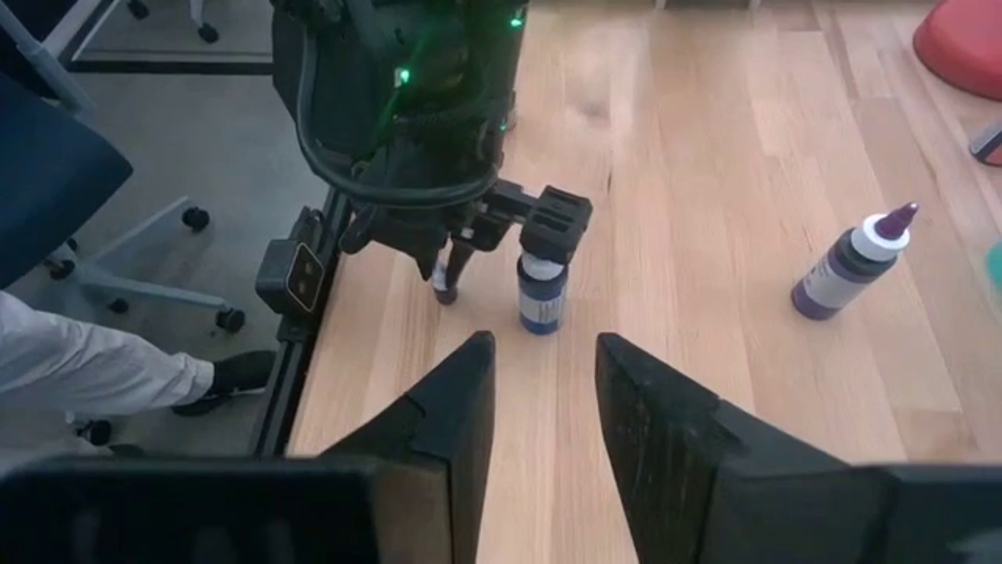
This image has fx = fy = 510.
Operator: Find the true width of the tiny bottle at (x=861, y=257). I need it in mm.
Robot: The width of the tiny bottle at (x=861, y=257) is 34 mm.
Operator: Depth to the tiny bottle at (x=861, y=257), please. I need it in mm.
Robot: The image puts the tiny bottle at (x=861, y=257) at a depth of 327 mm.
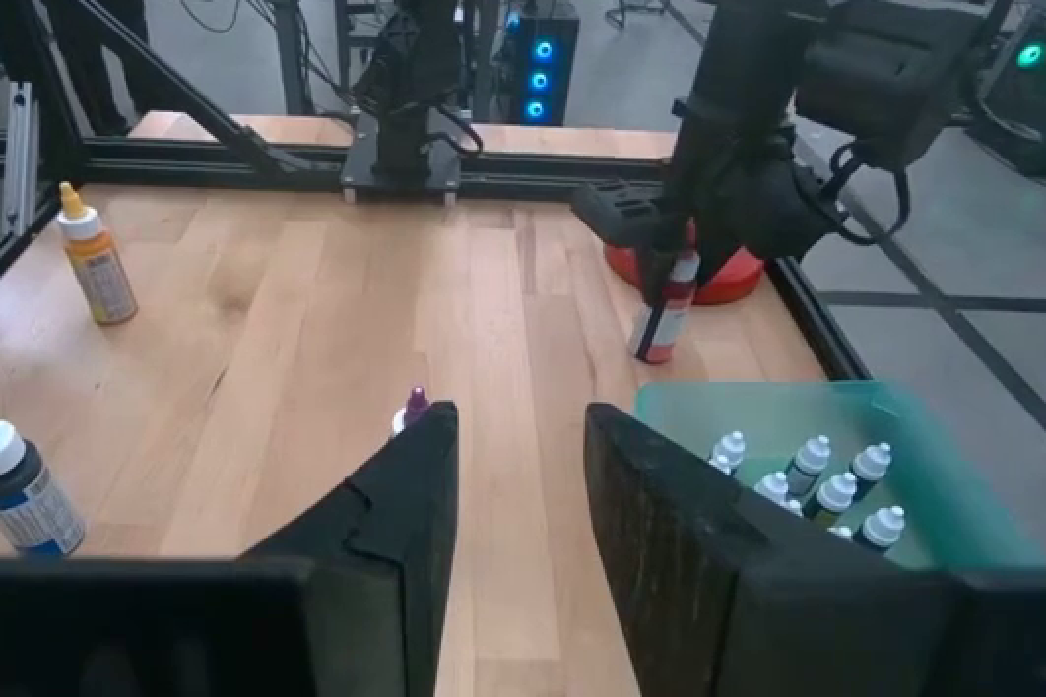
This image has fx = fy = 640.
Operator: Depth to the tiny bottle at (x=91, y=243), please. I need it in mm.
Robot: The image puts the tiny bottle at (x=91, y=243) at a depth of 483 mm.
